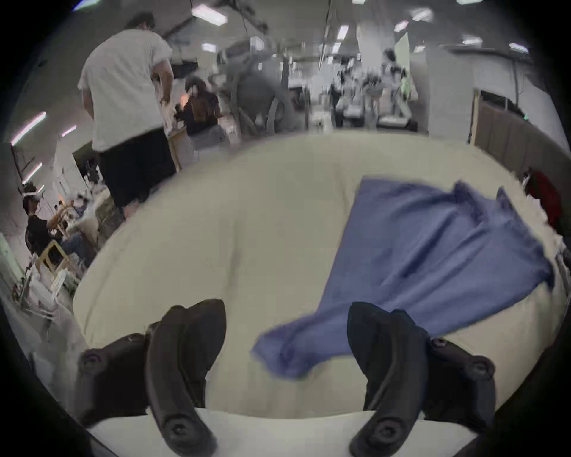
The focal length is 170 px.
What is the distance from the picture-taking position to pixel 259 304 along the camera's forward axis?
8.33 inches

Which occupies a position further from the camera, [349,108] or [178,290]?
[349,108]

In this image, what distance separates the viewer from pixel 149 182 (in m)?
0.79

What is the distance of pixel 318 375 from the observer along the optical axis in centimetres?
13.3

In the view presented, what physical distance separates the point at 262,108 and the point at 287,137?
0.32m

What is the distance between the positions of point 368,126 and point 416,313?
381.7 centimetres

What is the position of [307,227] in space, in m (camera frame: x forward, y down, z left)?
(0.304, -0.002, -0.040)

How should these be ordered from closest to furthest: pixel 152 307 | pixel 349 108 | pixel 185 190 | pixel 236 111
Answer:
pixel 152 307, pixel 185 190, pixel 236 111, pixel 349 108

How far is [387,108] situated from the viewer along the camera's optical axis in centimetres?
237.8

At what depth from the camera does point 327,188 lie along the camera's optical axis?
392 mm

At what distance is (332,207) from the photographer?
1.098 ft

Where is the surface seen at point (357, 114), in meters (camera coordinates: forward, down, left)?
(2.709, -2.289, -1.424)

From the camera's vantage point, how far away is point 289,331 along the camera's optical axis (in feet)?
0.58

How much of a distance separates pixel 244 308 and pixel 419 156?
732 millimetres

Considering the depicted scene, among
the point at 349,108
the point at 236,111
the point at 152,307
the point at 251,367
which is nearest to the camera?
the point at 251,367

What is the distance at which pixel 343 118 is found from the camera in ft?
9.29

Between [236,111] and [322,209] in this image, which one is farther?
[236,111]

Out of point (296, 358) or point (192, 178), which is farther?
point (192, 178)

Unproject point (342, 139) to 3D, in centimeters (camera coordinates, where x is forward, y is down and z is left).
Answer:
(69.9, -42.3, -26.6)

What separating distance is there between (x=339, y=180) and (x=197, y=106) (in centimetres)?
141.2

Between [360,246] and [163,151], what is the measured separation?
43.07 inches

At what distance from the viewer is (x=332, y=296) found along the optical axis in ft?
0.66

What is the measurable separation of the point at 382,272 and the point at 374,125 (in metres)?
3.74
